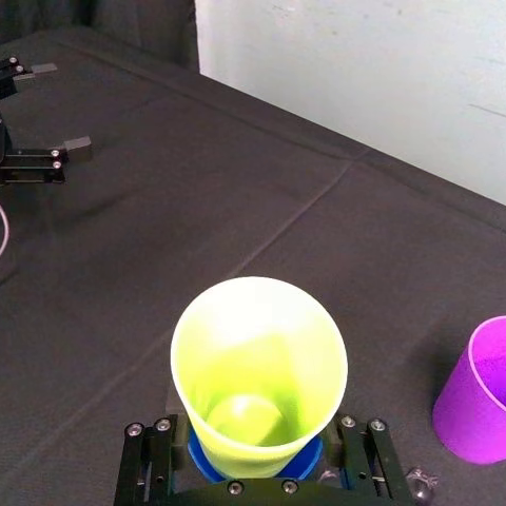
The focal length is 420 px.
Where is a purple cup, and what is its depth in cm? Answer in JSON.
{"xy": [497, 406], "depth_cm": 19.1}
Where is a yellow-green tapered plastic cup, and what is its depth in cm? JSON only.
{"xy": [259, 364], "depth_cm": 17.9}
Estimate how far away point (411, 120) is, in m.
0.676
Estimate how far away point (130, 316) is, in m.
0.323
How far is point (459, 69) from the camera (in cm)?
58.3
